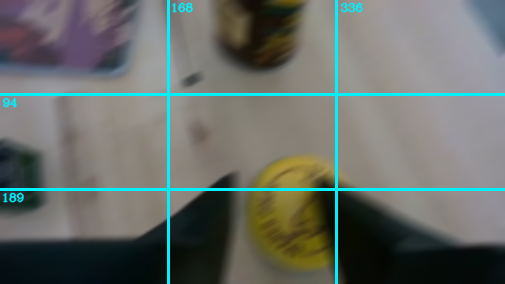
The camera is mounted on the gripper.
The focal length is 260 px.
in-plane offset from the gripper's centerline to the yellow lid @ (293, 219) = Right by 0.7 cm and down by 1.6 cm.
